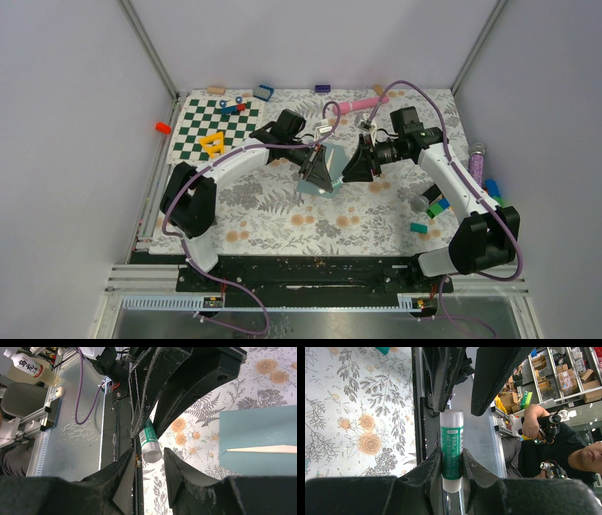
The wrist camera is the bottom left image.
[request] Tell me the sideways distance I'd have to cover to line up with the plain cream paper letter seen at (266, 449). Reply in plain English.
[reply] For the plain cream paper letter seen at (266, 449): 22.8 cm to the right.
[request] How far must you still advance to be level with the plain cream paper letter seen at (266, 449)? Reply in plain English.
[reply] Around 8.1 cm forward.
